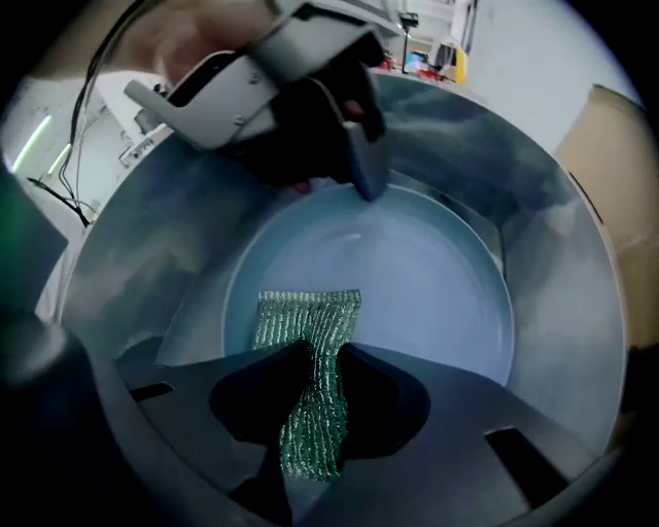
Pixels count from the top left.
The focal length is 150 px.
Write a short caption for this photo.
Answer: A gripper pinches a scrubber over dishware while a second gripper reaches in from above.
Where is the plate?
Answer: The plate is inside the round metal basin.
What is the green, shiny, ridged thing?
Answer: A mesh scrubber
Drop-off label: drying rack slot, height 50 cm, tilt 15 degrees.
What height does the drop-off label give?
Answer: The label gives a height of 50 cm.
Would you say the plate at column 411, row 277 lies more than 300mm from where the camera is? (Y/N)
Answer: N
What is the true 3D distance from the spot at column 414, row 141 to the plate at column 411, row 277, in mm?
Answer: 163
